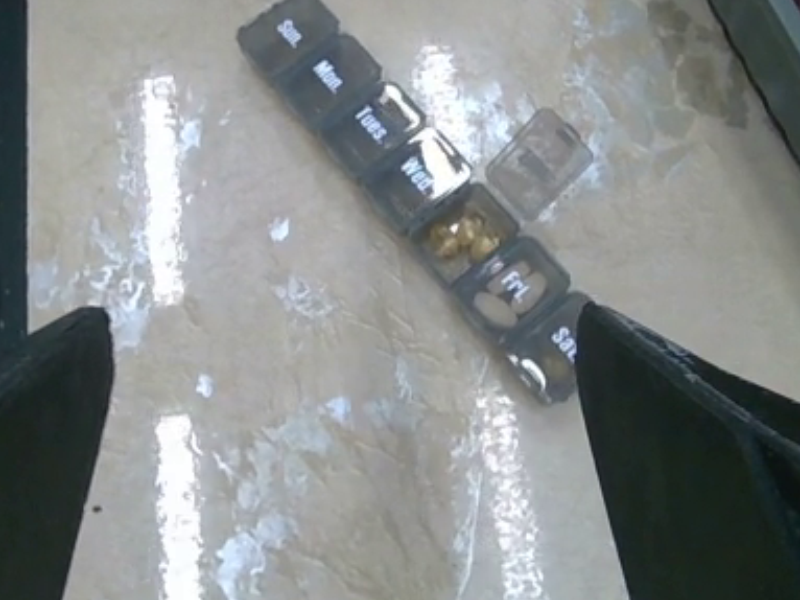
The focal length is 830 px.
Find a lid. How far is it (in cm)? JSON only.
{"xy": [546, 155], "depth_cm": 30.5}
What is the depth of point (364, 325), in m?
0.331
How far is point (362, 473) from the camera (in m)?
0.314
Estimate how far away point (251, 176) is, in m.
0.353
